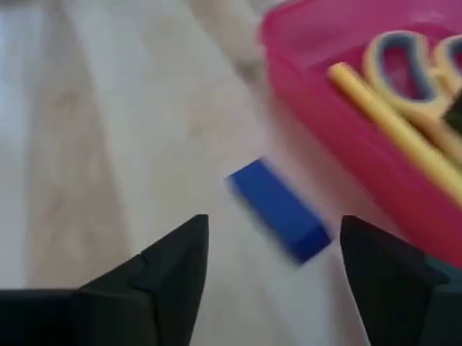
(1) How far to the left or right of where the gripper is pointing is the blue eraser at x=279, y=209? Tell me briefly.
Solution: 0.006 m to the right, approximately.
(2) Is the blue eraser at x=279, y=209 still farther away than 0.07 m along the line the tool tip is pointing? True or false?
Solution: false
